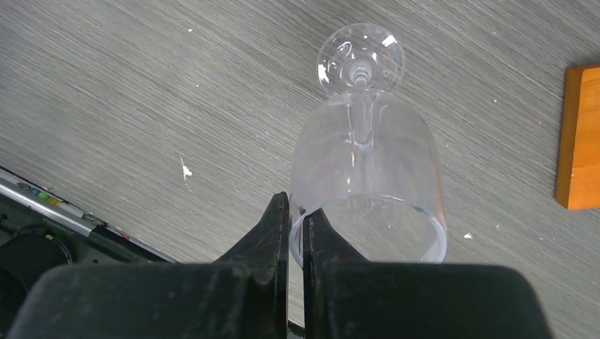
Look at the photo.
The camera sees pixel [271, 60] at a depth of 11.1 in.
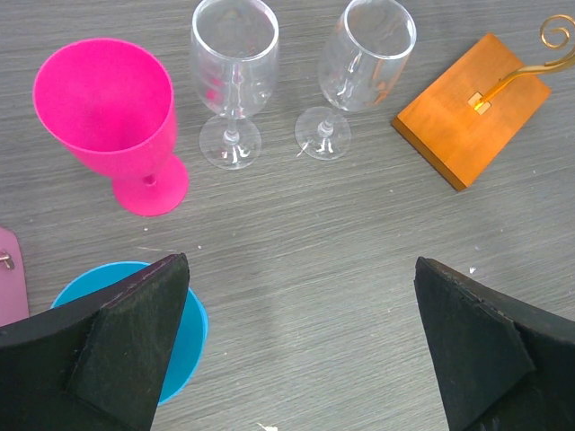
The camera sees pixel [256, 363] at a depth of 14.8 in.
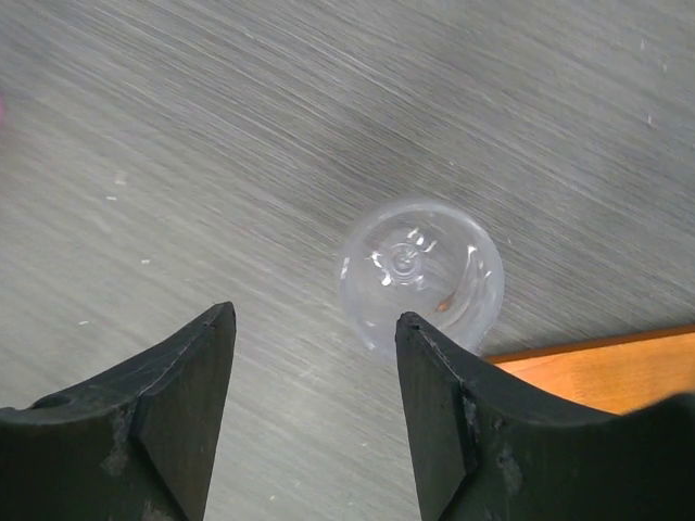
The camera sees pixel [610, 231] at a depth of 13.3 in.
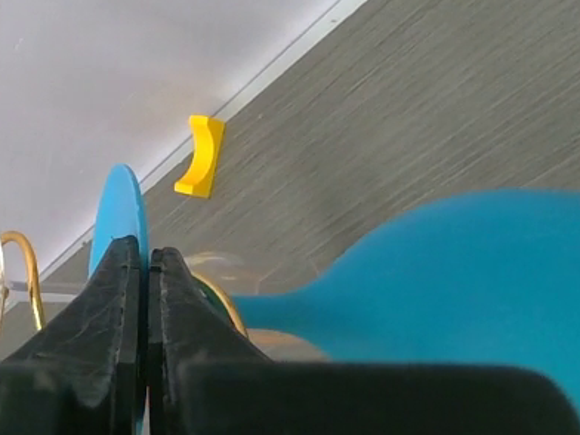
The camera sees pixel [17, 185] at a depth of 23.9 in.
